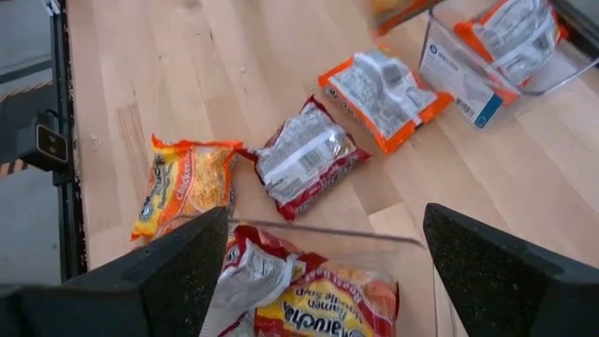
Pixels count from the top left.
For the orange packet at pixel (190, 187), what's the left/right correction for the gripper? [centimetres] A rough figure will do. Use a full sentence.
The left/right displacement of the orange packet at pixel (190, 187) relative to the tool tip is 14 centimeters to the left.
What's the approach distance from the fingertips to the orange packet at pixel (190, 187)? [centimetres] A rough figure will do. Use a full sentence.
For the fingertips to be even with the orange packet at pixel (190, 187), the arm must advance 22 centimeters.
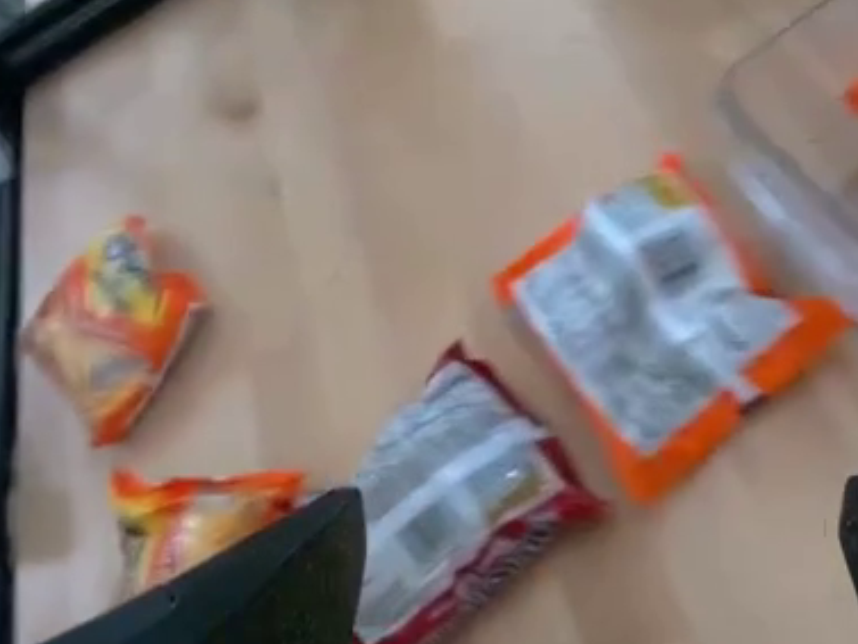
For the packet at pixel (667, 331), what's the left/right correction for the gripper? [centimetres] A rough figure will do. Use a full sentence.
The left/right displacement of the packet at pixel (667, 331) relative to the tool tip is 5 centimeters to the right.
What's the approach distance from the fingertips to the packet at pixel (667, 331)? [centimetres] A rough figure will do. Use a full sentence.
For the fingertips to be even with the packet at pixel (667, 331), the arm must advance 23 centimeters.
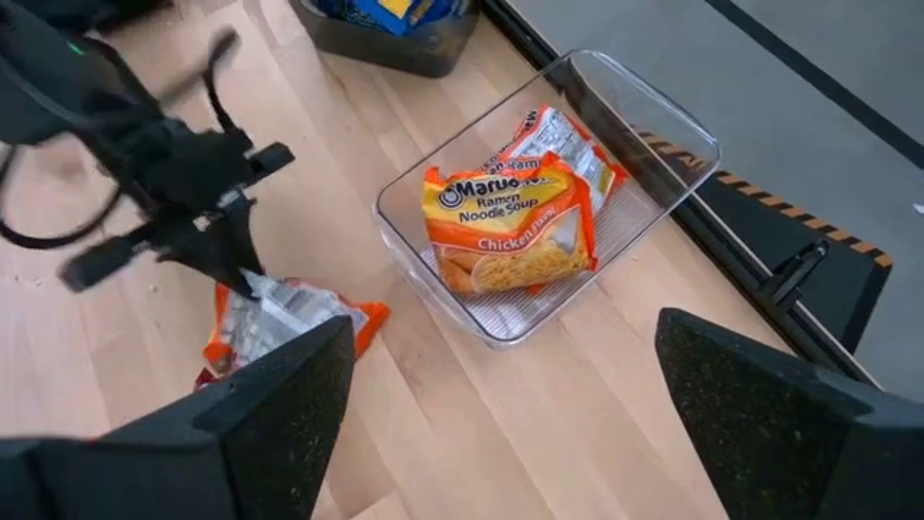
For the packet at pixel (511, 218), what's the left/right correction for the gripper? [centimetres] A rough figure will do. Use a full sentence.
The left/right displacement of the packet at pixel (511, 218) relative to the tool tip is 3 centimeters to the right.
What's the approach distance from the fingertips to the packet at pixel (511, 218)? [centimetres] A rough figure will do. Use a full sentence.
For the fingertips to be even with the packet at pixel (511, 218), the arm must advance 26 centimeters.
